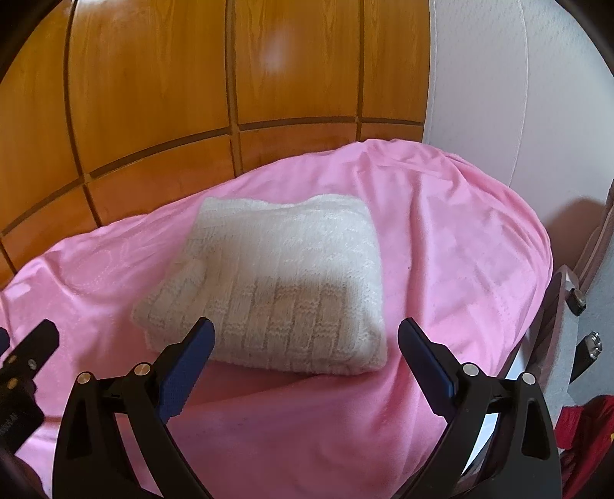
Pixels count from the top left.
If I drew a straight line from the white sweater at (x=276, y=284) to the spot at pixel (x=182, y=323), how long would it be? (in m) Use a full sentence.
The Euclidean distance from the white sweater at (x=276, y=284) to the spot at pixel (x=182, y=323) measures 0.090 m.
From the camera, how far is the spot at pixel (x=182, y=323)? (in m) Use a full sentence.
The spot at pixel (x=182, y=323) appears at a camera distance of 0.171 m.
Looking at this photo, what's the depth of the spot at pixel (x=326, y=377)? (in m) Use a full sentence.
The camera depth at the spot at pixel (x=326, y=377) is 0.183 m.
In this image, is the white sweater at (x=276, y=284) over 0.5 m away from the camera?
no
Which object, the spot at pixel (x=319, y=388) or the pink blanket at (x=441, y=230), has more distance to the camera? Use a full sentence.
Of the spot at pixel (x=319, y=388) and the pink blanket at (x=441, y=230), the camera is farther from the pink blanket at (x=441, y=230).
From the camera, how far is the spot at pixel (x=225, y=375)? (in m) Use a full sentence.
As far as I can tell, the spot at pixel (x=225, y=375) is 0.198 m from the camera.
